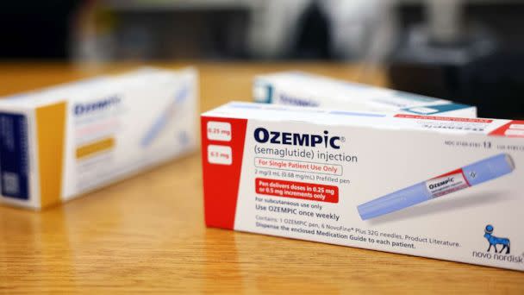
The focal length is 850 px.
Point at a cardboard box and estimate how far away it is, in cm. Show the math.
Position in the image: (348, 96)
Edges: (253, 84), (476, 111)
Size in pixels = √((476 − 253)² + (111 − 84)²) = 225 px
Actual size ≈ 14.5 cm
Distance from the camera = focal length × actual size / size in pixels = 850 × 14.5 / 225 = 54.8 cm
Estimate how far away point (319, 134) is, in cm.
47.2
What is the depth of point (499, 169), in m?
0.437
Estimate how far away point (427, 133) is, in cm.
44.9
